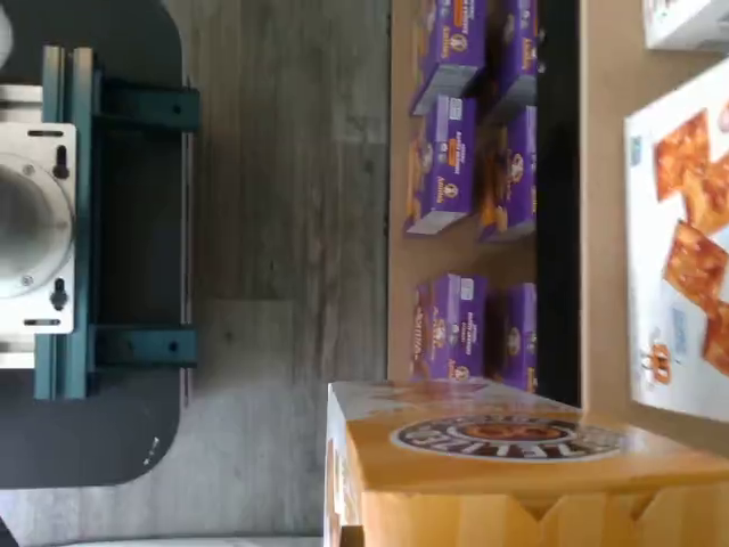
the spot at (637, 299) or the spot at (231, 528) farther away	The spot at (231, 528).
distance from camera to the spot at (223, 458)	1.002 metres.
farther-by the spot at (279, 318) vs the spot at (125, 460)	0.351 metres.
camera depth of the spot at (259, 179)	1.039 metres.
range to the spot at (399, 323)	0.980 metres.
